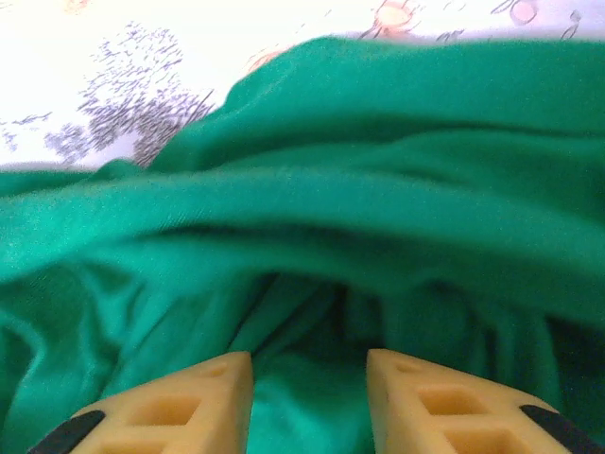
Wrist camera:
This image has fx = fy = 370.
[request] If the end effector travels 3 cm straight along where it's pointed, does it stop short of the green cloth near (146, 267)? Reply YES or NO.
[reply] NO
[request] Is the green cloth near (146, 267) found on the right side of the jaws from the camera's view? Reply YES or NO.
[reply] NO
